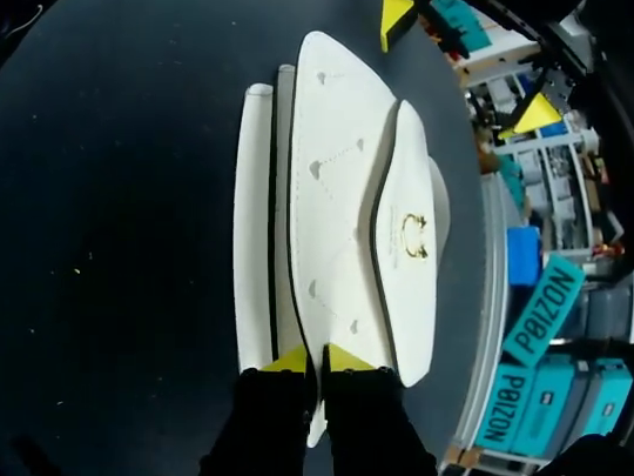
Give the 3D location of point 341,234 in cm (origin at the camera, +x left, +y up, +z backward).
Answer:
(-1.1, 0.2, -11.1)

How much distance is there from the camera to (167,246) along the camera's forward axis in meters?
0.11

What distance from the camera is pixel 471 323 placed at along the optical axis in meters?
0.35

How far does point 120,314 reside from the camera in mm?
87

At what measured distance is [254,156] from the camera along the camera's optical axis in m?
0.14

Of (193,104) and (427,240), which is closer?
(193,104)

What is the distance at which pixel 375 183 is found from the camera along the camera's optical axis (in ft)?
0.43

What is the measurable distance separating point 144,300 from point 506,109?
341.1 centimetres

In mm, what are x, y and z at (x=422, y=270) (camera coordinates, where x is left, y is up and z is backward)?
(-67, -21, -148)

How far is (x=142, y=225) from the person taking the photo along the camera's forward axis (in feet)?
0.32

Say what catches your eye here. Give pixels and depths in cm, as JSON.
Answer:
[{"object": "bag", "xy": [341, 194], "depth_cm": 11.2}]

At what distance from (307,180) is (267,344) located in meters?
0.09

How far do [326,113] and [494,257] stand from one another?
2.655 feet

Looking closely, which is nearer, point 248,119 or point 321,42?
point 321,42

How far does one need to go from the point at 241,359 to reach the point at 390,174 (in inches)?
5.23

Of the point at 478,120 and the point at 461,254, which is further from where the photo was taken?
the point at 478,120

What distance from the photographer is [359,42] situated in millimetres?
223

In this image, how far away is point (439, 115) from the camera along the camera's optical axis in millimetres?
330
